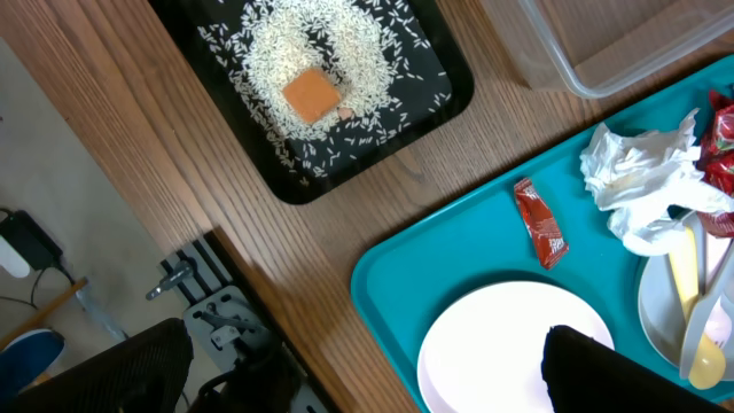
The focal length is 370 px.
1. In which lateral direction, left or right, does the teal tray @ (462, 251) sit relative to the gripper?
right
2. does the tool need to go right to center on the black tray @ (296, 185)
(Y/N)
N
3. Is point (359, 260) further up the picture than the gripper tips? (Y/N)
Y
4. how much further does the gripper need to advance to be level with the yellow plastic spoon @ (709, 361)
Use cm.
17.2 cm
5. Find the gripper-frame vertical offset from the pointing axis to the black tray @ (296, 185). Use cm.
6.4 cm down
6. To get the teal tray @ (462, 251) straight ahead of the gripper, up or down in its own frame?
down
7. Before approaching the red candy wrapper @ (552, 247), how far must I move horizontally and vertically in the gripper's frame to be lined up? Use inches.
6.5 in right; 4.2 in down
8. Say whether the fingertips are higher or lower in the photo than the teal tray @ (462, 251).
lower
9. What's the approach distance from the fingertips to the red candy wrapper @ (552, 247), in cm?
21.2 cm
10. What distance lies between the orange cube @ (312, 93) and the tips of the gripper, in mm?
251 mm
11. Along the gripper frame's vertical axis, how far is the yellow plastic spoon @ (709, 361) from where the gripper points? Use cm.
20.4 cm down
